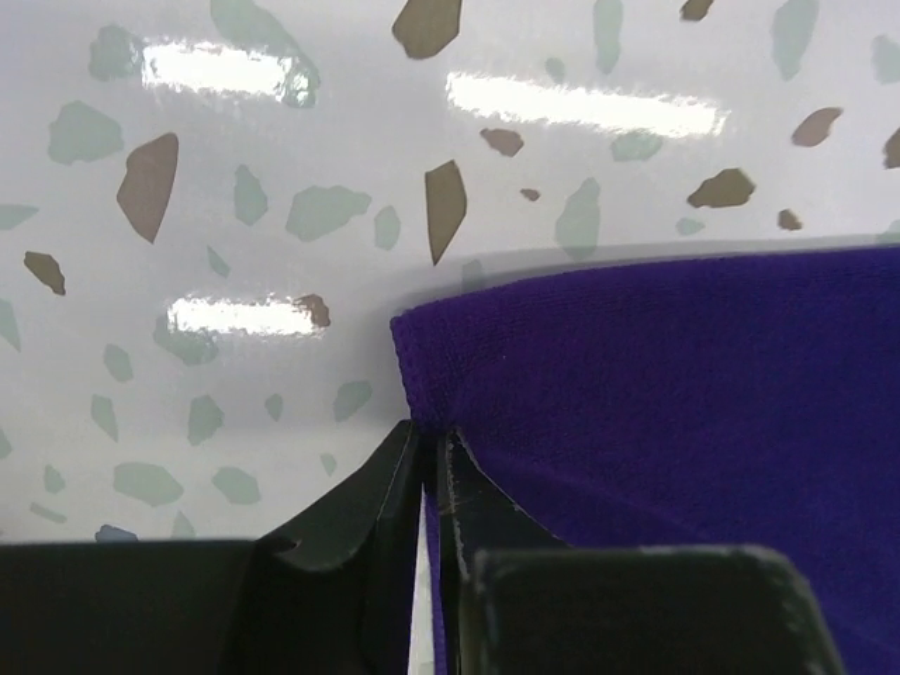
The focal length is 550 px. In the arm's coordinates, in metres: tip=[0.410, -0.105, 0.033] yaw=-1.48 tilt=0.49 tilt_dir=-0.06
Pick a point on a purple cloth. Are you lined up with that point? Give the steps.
Purple cloth: pixel (685, 401)
Spot straight below the gripper: (427, 411)
Gap right in the image ≈ 0.080 m
Gap up in the image ≈ -0.001 m
Image right, in the arm's axes = (cos(yaw), sin(yaw)) = (cos(-1.48), sin(-1.48)) = (0.091, -0.996)
Image up, in the arm's axes = (-sin(yaw), cos(yaw)) = (0.996, 0.091)
Move = gap right × image right + gap up × image up = 0.080 × (0.091, -0.996) + (-0.001) × (0.996, 0.091) = (0.006, -0.080) m
Target = tip + move = (0.410, -0.105) + (0.006, -0.080) = (0.416, -0.185) m
Length of the move = √(0.006² + (-0.080)²) = 0.080 m
Lined up (within 0.02 m)? 0.080 ≥ 0.02, so no
